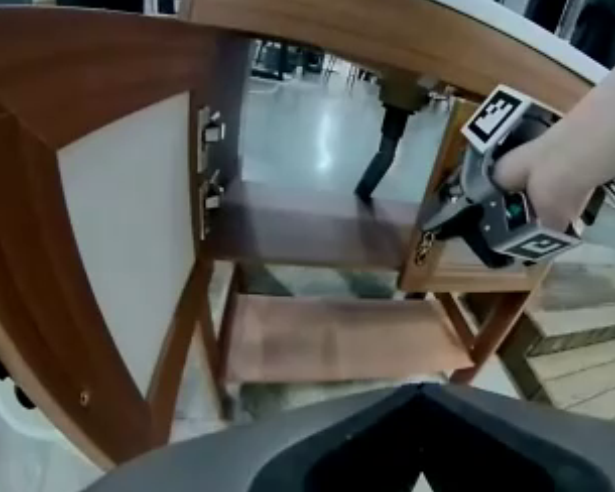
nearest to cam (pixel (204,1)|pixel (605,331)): pixel (204,1)
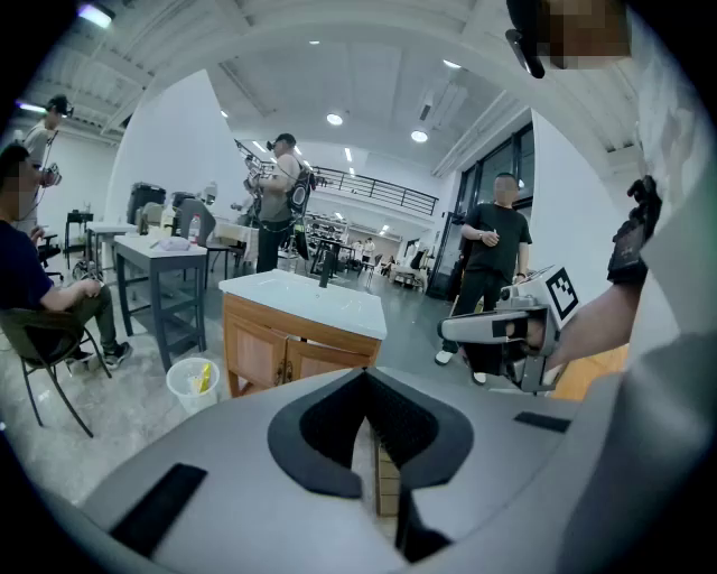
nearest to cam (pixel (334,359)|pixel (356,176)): pixel (334,359)
